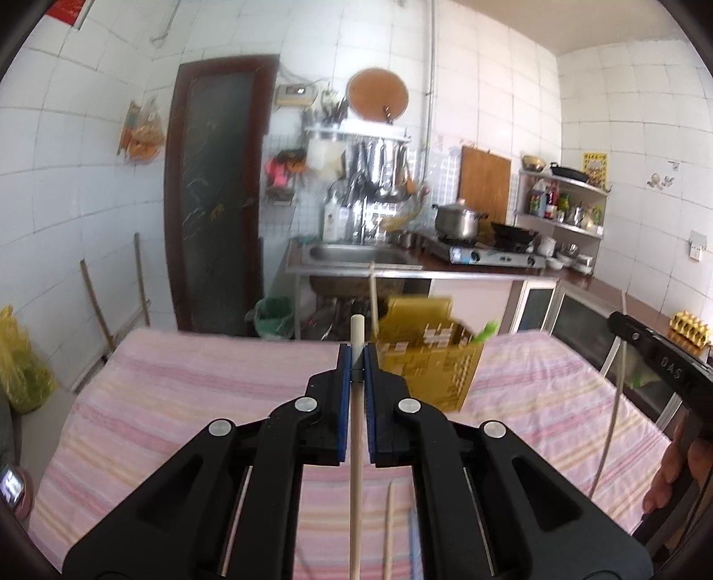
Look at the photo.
- Between point (316, 73) and point (341, 193), how far is it? Report lengths in feet.
= 2.5
- What's the 3D distance point (372, 47) to point (193, 304)? Report lengths in feet.
= 6.6
- Compare the depth of point (316, 73) and point (157, 290); which is closer to the camera?
= point (316, 73)
- I'd like to know the distance between point (526, 101) and point (370, 155). Report lengths in feet.
= 4.8
- From where this photo was taken, how far away is point (370, 155)? Report lengths in feet.
= 4.7
- Distance of point (372, 47) from the lens? Report lengths in feet.
= 4.0
- Say the depth of point (526, 101). Report lengths in feet.
= 4.9
